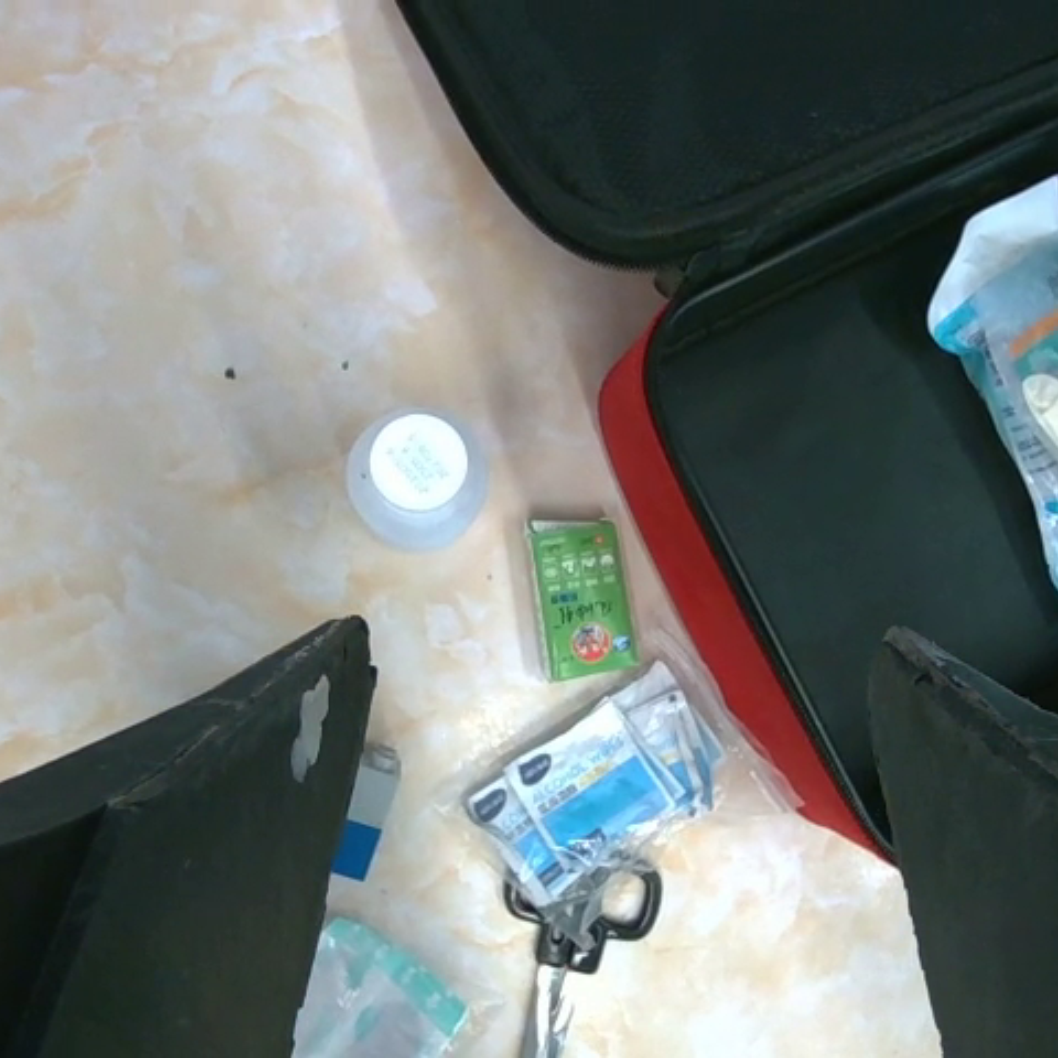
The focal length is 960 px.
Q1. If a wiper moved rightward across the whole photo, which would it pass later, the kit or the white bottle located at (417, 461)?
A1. the kit

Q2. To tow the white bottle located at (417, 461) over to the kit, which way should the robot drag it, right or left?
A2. right

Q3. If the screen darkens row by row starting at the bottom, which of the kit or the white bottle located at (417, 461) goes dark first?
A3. the white bottle

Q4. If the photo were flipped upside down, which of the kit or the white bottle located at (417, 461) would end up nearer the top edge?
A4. the white bottle

